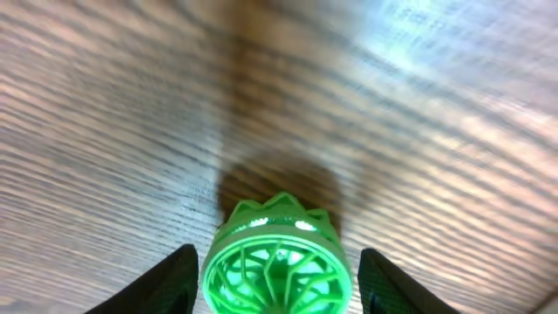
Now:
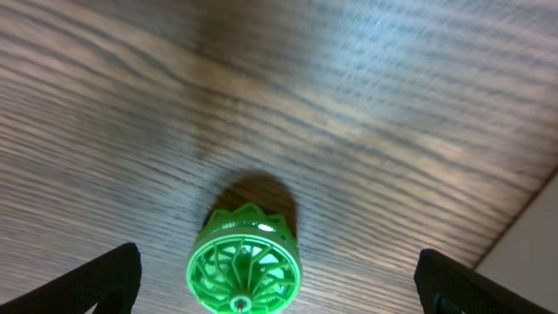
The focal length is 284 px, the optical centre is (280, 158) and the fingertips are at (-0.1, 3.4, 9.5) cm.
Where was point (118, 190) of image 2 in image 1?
[119, 172]
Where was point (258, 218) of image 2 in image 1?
[296, 213]
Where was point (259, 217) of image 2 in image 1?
[297, 212]
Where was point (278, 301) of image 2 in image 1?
out of view
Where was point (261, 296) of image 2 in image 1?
out of view
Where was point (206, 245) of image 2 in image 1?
[230, 247]
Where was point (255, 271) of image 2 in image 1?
[294, 284]
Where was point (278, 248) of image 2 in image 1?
[326, 254]
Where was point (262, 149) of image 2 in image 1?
[306, 123]
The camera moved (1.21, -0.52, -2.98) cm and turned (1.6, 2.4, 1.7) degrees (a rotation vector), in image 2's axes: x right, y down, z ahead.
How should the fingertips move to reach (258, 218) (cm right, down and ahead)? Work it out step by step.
Match in image 1: (296, 213)
Lens distortion: small
Without the rotation = (296, 213) rotated by (-1.6, -2.4, -1.7) degrees = (286, 221)
Parallax in x = 286 - 258 = 28 px
Pixels from centre = 286 - 280 = 6 px
Depth = (focal length × move right - pixels from centre × move ahead) / parallax = (284 × 1.21 - 6 × (-2.98)) / 28 = (343.64 - (-17.88)) / 28 = 361.52 / 28 = 12.9 cm
Right of the camera = (x - centre x) × depth / focal length = (258 - 280) × 12.9 / 284 = -1.0 cm
Down from the camera = (y - centre y) × depth / focal length = (218 - 158) × 12.9 / 284 = 2.7 cm
From the fingertips = (right, down, depth) - fingertips = (-1.0, 2.7, 12.9) - (-0.1, 3.4, 9.5) = (-0.9, -0.7, 3.4) cm
Between the fingers? no
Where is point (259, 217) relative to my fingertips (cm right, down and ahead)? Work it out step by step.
Match in image 1: (297, 212)
Lens distortion: small
Without the rotation = (297, 212) rotated by (-1.6, -2.4, -1.7) degrees = (287, 220)
Parallax in x = 287 - 259 = 28 px
Pixels from centre = 287 - 280 = 7 px
Depth = (focal length × move right - pixels from centre × move ahead) / parallax = (284 × 1.21 - 7 × (-2.98)) / 28 = (343.64 - (-20.86)) / 28 = 364.5 / 28 = 13.0 cm
Right of the camera = (x - centre x) × depth / focal length = (259 - 280) × 13.0 / 284 = -1.0 cm
Down from the camera = (y - centre y) × depth / focal length = (217 - 158) × 13.0 / 284 = 2.7 cm
From the fingertips = (right, down, depth) - fingertips = (-1.0, 2.7, 13.0) - (-0.1, 3.4, 9.5) = (-0.9, -0.7, 3.5) cm
Between the fingers? no
